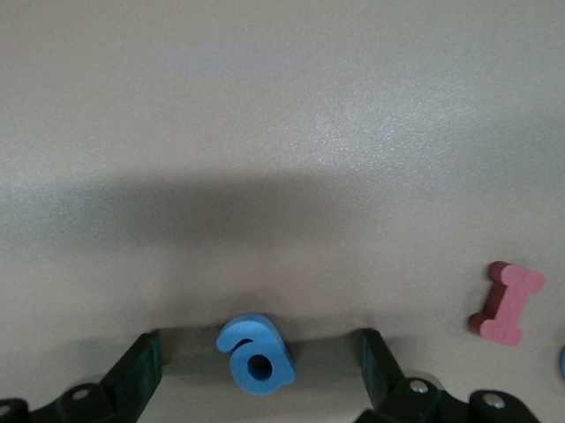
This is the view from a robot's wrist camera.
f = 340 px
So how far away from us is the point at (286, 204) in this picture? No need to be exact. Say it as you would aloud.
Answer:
fourteen centimetres
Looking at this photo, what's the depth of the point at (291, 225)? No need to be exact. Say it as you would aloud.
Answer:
fourteen centimetres
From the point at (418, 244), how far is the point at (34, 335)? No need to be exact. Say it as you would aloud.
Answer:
seventeen centimetres
